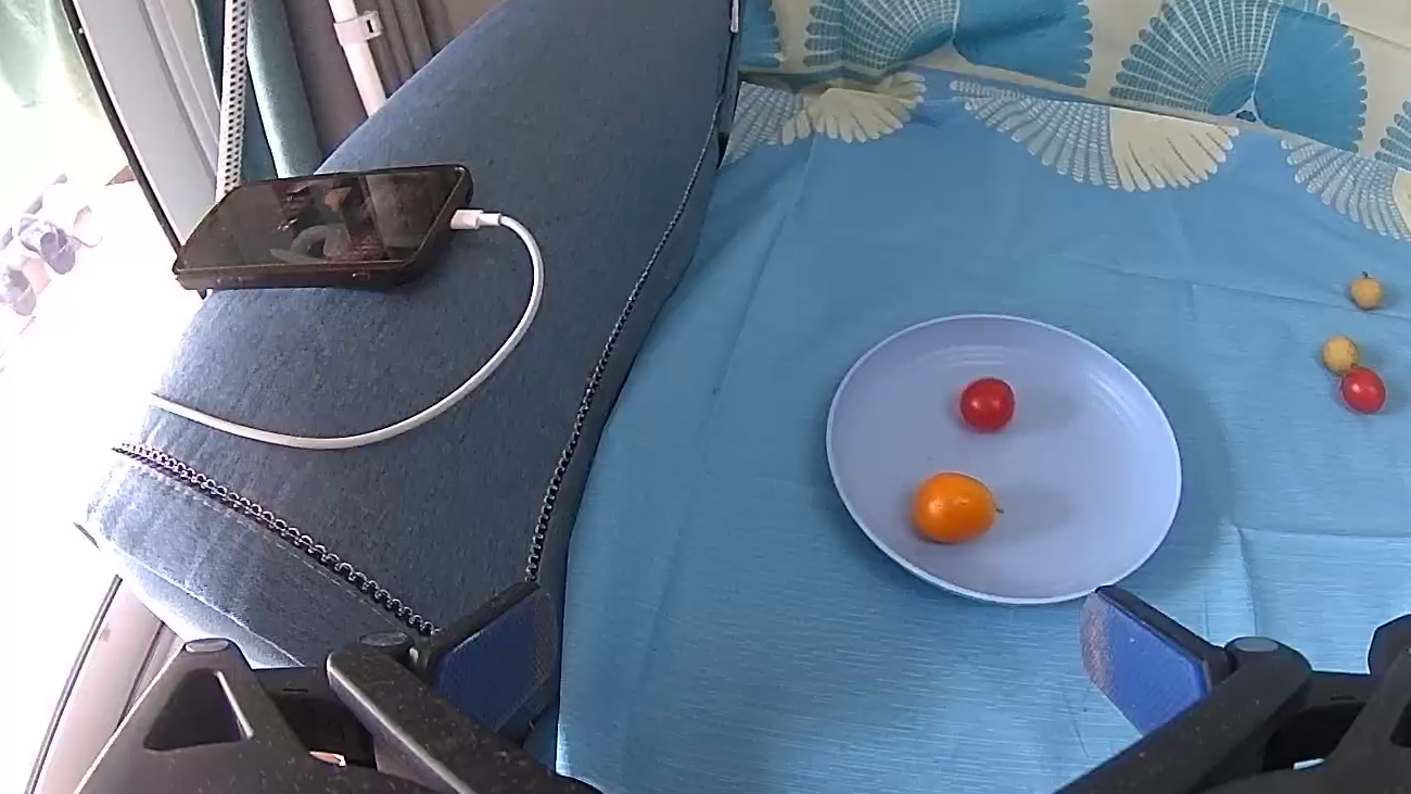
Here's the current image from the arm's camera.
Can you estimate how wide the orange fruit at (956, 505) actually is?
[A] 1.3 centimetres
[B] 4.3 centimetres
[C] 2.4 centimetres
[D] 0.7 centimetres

[B] 4.3 centimetres

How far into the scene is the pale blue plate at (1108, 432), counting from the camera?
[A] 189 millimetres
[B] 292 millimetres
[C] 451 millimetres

[C] 451 millimetres

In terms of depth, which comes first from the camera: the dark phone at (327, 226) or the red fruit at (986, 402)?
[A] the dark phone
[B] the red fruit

[A] the dark phone

